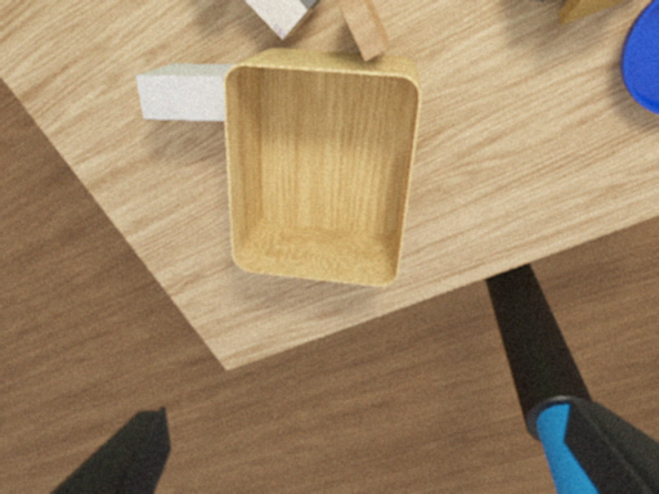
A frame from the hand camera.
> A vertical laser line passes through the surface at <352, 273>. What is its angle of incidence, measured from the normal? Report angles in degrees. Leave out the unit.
90
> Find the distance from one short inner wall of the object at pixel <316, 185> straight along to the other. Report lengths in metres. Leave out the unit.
0.189
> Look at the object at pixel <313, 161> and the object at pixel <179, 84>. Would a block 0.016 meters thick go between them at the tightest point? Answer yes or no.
no
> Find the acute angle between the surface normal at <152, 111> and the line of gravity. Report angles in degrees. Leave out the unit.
1
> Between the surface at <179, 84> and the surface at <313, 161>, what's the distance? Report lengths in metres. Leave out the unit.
0.159
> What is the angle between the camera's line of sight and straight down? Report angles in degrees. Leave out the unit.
29
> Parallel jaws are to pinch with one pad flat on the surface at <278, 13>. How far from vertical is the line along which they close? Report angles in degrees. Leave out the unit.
0
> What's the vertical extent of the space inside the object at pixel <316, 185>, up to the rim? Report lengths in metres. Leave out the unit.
0.109
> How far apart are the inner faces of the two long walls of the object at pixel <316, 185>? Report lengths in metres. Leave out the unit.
0.156
